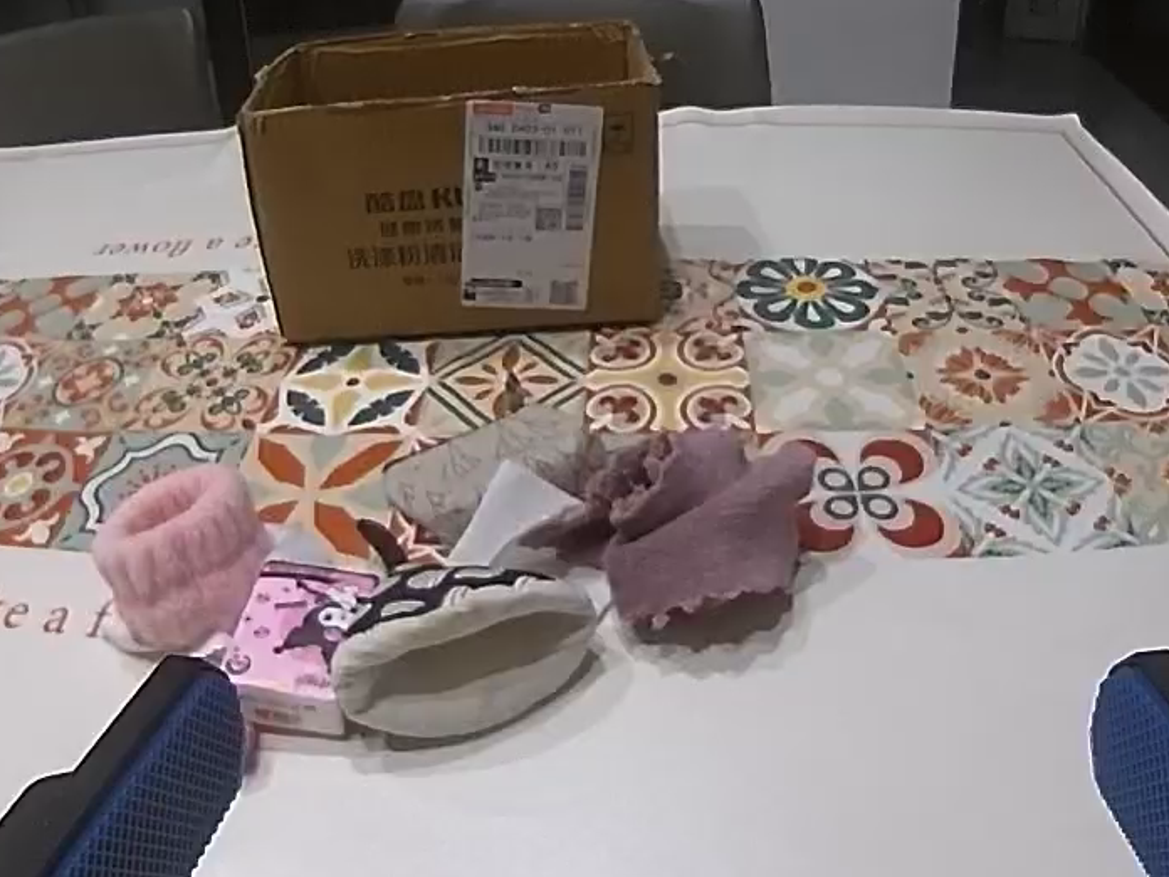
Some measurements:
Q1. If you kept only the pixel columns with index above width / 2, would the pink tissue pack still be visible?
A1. no

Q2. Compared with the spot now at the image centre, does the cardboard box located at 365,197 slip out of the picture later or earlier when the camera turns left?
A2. later

